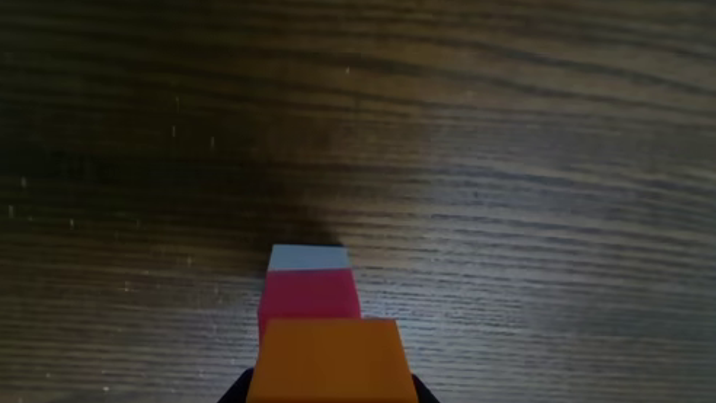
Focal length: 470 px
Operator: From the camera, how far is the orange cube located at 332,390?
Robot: The orange cube located at 332,390 lies at roughly 72 mm from the camera.
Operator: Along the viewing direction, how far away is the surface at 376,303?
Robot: The camera sees the surface at 376,303 at a depth of 172 mm.
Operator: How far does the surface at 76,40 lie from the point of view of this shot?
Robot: The camera sees the surface at 76,40 at a depth of 145 mm.
